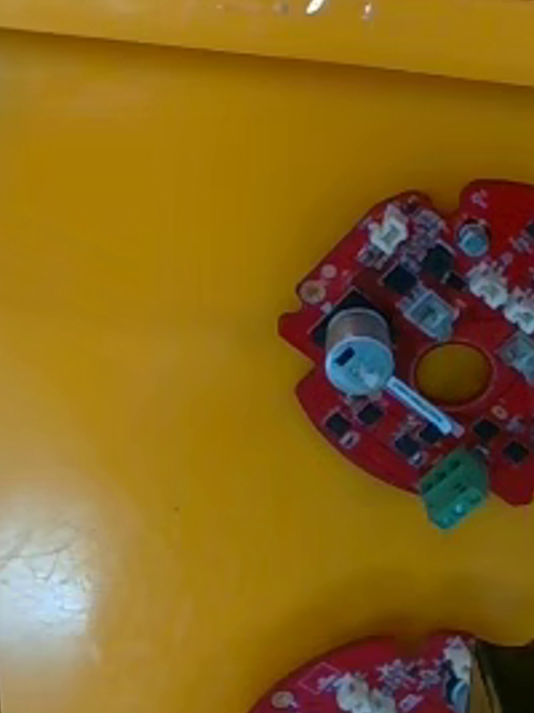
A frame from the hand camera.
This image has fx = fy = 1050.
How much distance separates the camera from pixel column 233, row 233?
around 10 inches
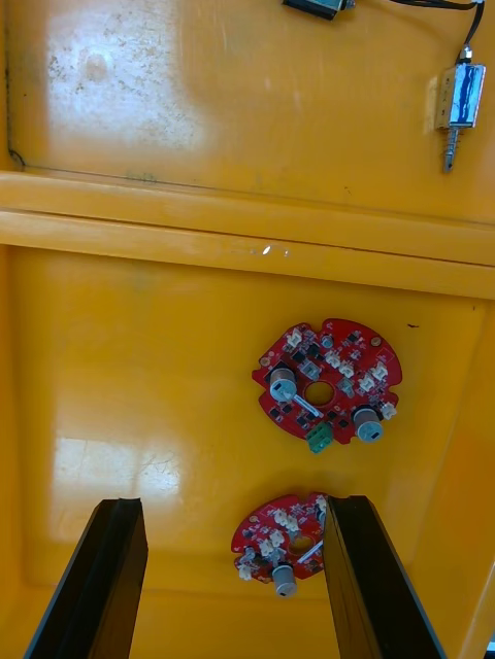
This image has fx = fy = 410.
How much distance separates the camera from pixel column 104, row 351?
around 10 inches
